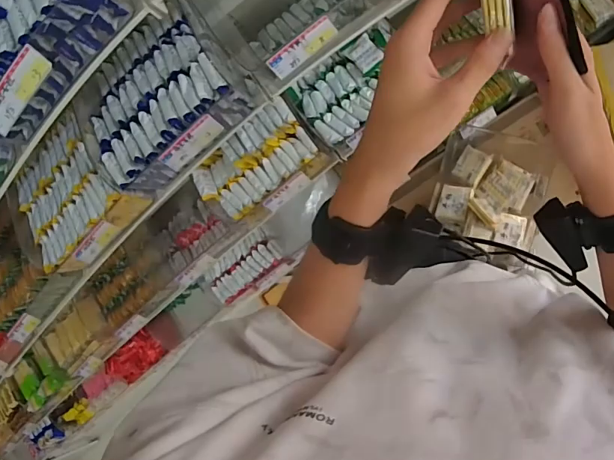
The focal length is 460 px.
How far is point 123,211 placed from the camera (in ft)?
2.371

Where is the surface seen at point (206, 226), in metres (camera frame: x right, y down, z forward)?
(-0.276, -0.007, 1.237)

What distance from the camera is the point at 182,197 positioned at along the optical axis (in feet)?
3.784

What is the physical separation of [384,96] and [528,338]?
0.851 feet

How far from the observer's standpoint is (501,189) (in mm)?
996

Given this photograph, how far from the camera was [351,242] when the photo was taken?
338 mm

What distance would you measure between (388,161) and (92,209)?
1.863 feet

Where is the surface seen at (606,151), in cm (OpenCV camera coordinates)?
(21.8, -5.7, 28.3)

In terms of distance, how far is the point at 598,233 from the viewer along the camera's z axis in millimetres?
326

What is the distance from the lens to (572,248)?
35.2 cm

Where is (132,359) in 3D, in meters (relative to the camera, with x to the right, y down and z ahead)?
(-0.552, 0.393, 1.311)

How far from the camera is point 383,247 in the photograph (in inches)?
13.89

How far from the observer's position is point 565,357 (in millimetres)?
321

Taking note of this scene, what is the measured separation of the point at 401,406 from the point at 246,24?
2.789 ft

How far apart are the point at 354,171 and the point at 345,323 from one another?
15.1cm

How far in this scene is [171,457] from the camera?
0.225m
